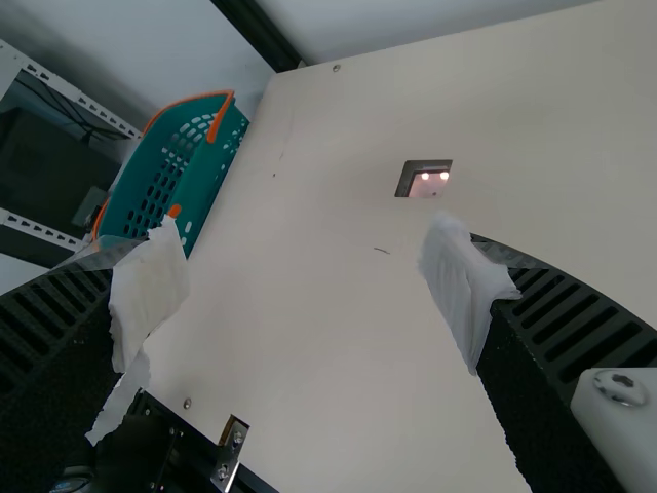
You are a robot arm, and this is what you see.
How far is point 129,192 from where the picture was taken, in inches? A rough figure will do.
34 in
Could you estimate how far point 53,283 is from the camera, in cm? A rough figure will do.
8 cm
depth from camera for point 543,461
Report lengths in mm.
67 mm
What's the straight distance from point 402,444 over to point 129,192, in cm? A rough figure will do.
75 cm
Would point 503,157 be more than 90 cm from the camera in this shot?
No
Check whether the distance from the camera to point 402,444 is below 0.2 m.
No
